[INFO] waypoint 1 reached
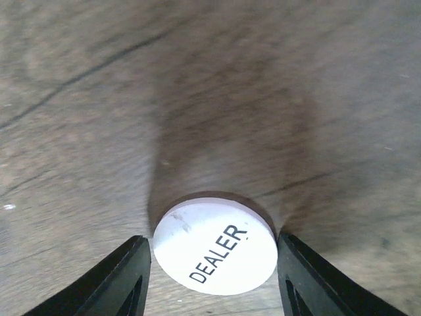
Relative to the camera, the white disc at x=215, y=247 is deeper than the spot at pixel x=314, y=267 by 2.7cm.
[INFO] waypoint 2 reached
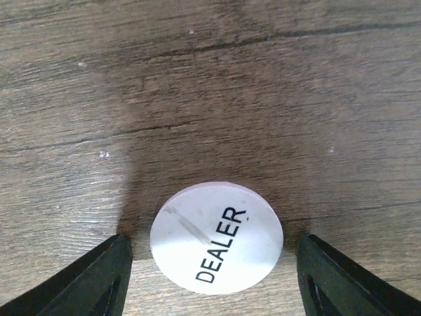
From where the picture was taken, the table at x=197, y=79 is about 7.5cm away.
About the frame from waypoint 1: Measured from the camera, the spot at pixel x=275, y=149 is 7.8cm away.
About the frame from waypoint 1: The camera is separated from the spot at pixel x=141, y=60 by 7.2cm.
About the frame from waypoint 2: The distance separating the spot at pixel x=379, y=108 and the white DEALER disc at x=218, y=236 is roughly 6.7cm.
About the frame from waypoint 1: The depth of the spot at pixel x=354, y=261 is 9.4cm.
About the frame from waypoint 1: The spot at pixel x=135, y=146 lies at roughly 8.4cm from the camera.
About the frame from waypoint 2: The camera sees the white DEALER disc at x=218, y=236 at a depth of 9.2cm.
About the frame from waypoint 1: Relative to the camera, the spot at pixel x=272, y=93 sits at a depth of 7.1cm.
